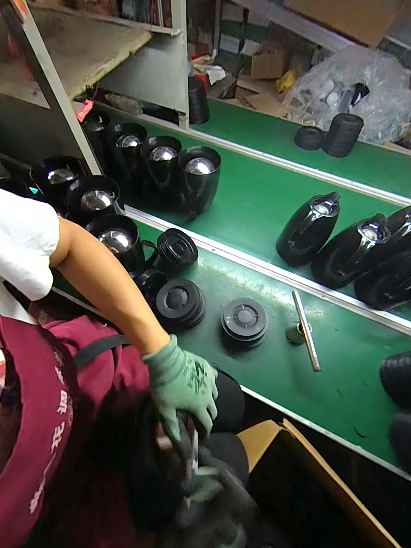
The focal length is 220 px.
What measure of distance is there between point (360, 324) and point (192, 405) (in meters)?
0.56

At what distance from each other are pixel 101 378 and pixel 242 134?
1139mm

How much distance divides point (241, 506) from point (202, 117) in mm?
1327

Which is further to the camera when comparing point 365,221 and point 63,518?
point 365,221

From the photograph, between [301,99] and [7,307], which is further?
[301,99]

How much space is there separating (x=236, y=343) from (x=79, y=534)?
0.44m

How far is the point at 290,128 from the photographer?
1.03 metres

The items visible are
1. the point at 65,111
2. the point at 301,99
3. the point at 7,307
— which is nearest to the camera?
the point at 7,307

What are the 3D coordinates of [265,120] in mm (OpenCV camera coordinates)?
(281, -723, 1038)

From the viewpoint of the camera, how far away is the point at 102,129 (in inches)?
29.12

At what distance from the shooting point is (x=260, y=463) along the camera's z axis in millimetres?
603

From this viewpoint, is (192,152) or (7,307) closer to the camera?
(7,307)

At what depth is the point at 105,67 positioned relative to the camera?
0.67 metres

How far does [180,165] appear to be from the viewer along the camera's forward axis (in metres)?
0.67

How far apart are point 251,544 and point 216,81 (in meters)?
1.98

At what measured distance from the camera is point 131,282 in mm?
345

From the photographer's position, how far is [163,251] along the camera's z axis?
653 mm

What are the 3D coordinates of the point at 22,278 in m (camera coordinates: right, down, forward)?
(-0.196, 0.004, 0.236)

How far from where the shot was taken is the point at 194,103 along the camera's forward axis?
1.03 metres

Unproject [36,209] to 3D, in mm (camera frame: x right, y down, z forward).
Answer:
(-211, -81, 275)

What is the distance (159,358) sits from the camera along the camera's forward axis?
11.90 inches

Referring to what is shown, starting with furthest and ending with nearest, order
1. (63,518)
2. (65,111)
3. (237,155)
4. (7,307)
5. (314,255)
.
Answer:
(237,155) > (314,255) > (65,111) > (63,518) > (7,307)

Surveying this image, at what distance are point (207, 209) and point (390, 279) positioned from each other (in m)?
0.58
